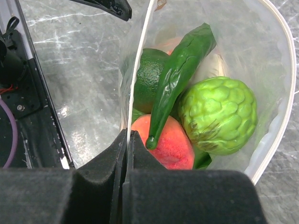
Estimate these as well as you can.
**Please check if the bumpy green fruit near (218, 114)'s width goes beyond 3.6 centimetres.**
Yep

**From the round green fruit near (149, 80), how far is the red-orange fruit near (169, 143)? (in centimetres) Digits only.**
6.0

